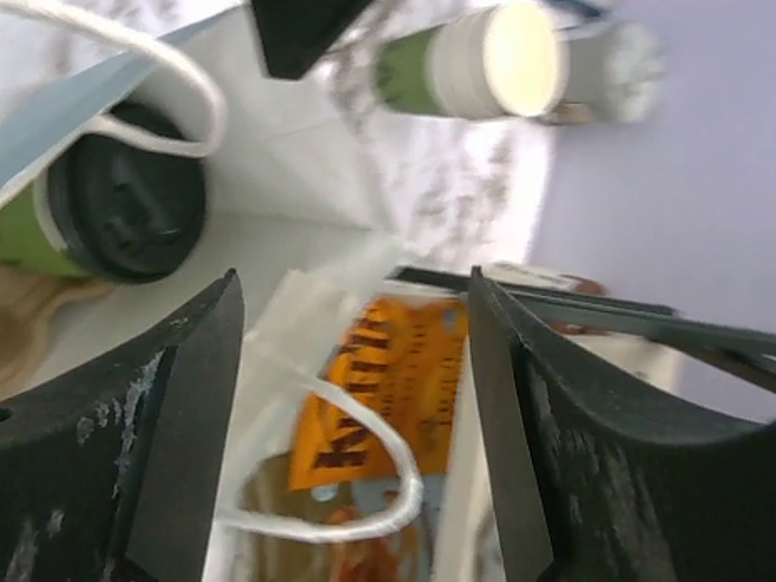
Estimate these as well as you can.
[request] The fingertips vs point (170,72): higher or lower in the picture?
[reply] Lower
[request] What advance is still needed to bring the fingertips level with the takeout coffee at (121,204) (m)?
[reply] 0.11 m
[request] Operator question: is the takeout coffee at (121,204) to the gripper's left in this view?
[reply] Yep
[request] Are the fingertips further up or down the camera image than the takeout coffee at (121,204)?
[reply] Down
